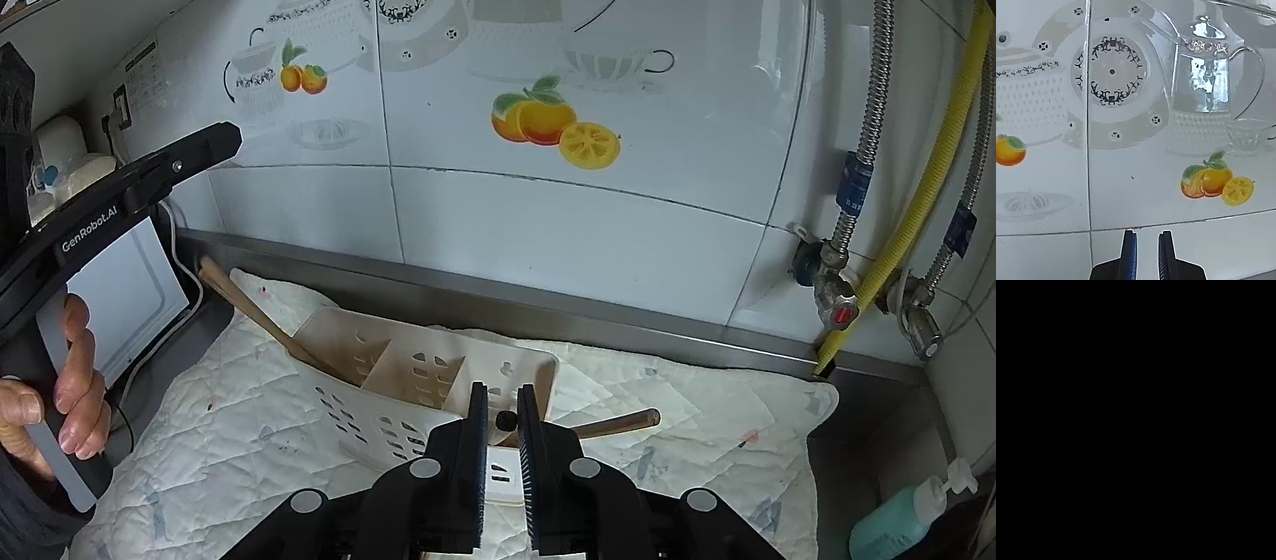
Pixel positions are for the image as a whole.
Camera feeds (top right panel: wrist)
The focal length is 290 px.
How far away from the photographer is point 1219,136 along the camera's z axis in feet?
1.02

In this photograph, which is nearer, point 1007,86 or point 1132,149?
point 1007,86

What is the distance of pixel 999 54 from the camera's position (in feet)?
0.79

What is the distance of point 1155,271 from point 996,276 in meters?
0.19

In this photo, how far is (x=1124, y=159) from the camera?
28.9cm

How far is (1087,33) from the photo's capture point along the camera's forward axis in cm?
25.7

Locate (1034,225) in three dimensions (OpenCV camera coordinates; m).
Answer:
(-0.106, 0.087, 0.279)

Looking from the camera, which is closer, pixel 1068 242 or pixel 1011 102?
pixel 1011 102

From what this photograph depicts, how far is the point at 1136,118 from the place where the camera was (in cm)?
28.5

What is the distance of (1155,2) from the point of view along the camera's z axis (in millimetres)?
266

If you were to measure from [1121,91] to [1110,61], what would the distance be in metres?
0.03

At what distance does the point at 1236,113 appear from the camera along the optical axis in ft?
1.02

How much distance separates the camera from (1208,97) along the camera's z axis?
0.30 metres

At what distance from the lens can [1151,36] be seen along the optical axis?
0.891ft

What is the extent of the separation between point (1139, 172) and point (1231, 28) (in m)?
0.18

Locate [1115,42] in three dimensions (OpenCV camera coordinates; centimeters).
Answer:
(-2.0, -9.3, 26.5)

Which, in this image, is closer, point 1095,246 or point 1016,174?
point 1016,174

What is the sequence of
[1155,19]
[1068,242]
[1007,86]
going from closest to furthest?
[1007,86] → [1155,19] → [1068,242]

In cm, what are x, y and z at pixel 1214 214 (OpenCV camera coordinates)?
(9.4, 8.8, 32.9)

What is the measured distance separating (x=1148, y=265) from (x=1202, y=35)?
0.27m

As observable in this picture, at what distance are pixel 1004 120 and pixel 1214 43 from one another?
0.23m

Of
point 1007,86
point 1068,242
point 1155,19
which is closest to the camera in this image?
point 1007,86

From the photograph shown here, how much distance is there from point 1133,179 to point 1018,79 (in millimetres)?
152
